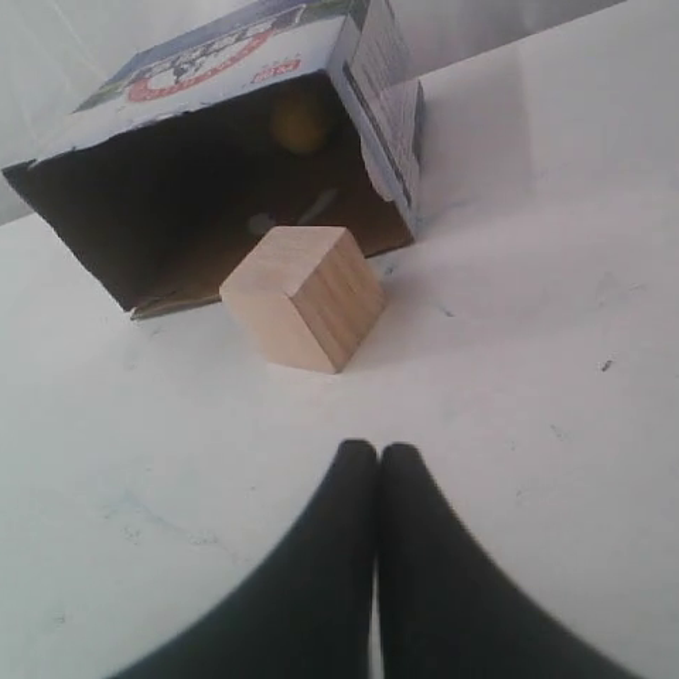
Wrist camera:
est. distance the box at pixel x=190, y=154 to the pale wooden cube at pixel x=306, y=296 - 31.4 centimetres
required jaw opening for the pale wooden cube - 8.3 centimetres
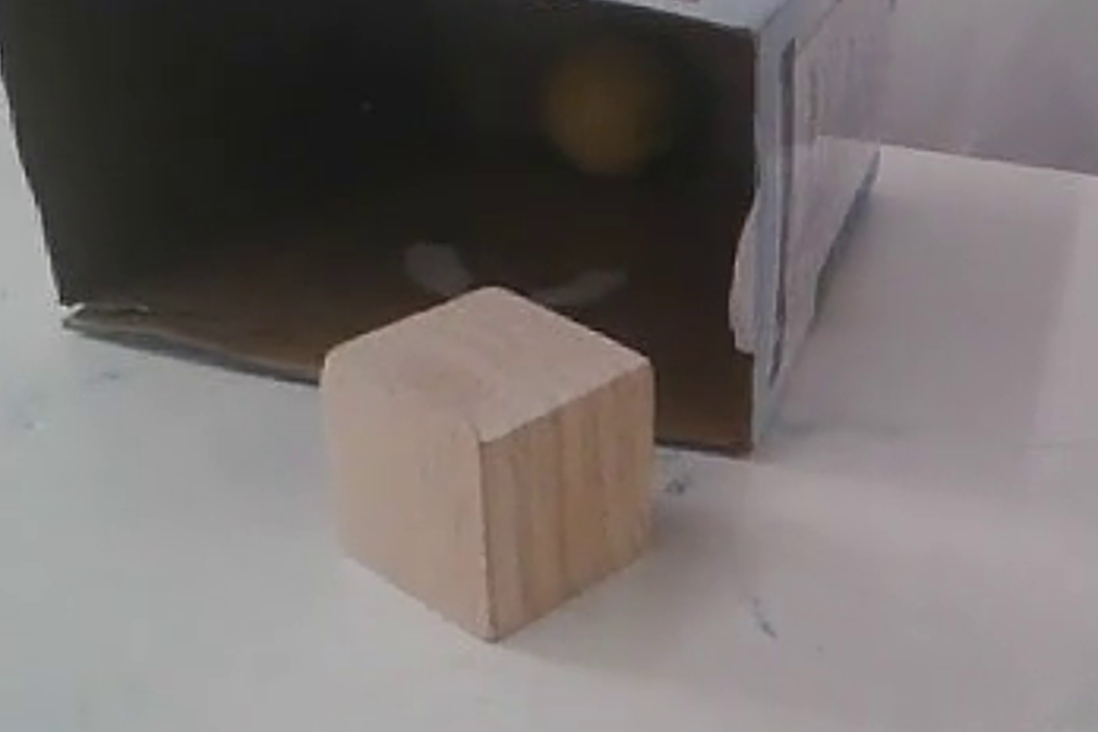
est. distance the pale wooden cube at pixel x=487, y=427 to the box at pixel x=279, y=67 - 28.0 centimetres
